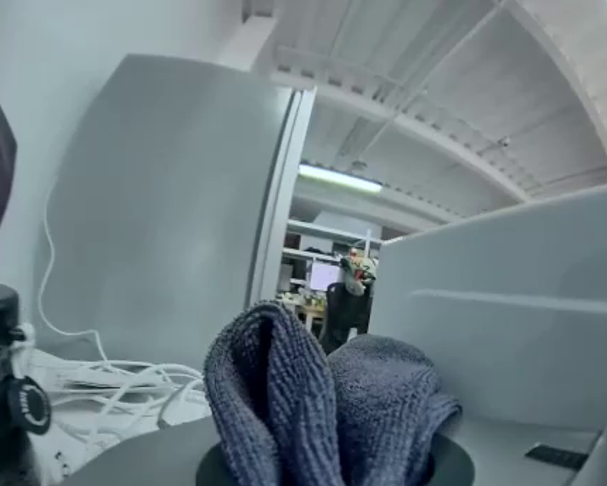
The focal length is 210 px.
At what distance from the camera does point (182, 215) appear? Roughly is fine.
44 cm
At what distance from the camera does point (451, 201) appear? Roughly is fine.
357 cm
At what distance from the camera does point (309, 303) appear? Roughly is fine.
247 cm
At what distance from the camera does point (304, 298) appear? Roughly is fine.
258 cm
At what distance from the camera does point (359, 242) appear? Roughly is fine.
367 cm
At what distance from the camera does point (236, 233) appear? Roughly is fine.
47 cm
